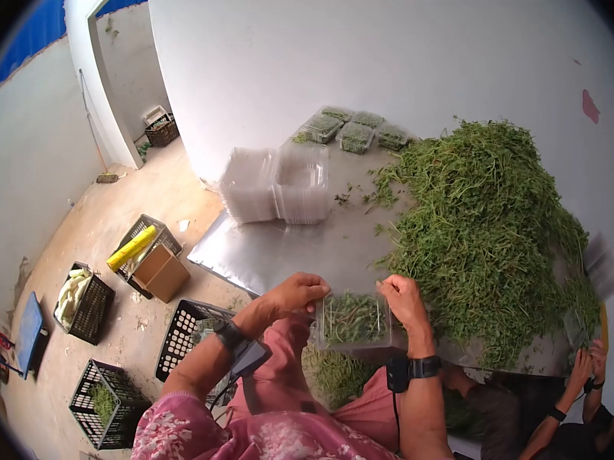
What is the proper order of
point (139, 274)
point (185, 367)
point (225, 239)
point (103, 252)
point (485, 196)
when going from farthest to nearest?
point (103, 252)
point (139, 274)
point (225, 239)
point (485, 196)
point (185, 367)

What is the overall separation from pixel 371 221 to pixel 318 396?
0.910m

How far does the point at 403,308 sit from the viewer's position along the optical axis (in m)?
0.357

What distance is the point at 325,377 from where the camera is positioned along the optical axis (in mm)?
994

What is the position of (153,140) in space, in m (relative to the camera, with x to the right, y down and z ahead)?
(-1.948, -1.144, 2.363)

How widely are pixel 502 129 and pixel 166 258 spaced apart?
5.352ft

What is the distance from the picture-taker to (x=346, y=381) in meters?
0.958

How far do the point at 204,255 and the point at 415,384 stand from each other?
1.706 feet

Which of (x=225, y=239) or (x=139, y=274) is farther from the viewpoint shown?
(x=139, y=274)

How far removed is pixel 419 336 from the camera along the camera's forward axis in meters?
0.322

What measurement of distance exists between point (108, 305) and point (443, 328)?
1935 millimetres

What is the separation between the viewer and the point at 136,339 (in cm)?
111.7

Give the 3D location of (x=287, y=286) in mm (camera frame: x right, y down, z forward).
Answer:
(-32, 93, 380)

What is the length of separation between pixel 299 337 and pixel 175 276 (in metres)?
0.995

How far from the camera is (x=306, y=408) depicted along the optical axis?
0.399 meters

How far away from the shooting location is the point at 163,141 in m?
2.370

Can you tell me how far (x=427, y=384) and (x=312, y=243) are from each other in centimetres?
39.6

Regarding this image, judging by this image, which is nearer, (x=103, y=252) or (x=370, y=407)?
(x=370, y=407)

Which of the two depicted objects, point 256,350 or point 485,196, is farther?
point 485,196

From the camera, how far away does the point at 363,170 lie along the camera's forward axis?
71.5 cm

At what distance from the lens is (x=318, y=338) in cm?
38.2

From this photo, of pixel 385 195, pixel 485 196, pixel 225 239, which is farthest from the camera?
pixel 385 195

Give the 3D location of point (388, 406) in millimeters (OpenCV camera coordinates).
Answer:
(152, 334, 335)
